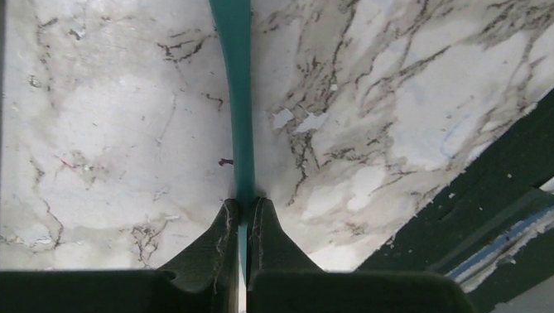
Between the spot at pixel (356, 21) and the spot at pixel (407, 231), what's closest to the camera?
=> the spot at pixel (356, 21)
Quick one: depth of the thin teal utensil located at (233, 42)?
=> 103 millimeters
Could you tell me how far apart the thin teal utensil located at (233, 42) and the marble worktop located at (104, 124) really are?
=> 53 millimeters
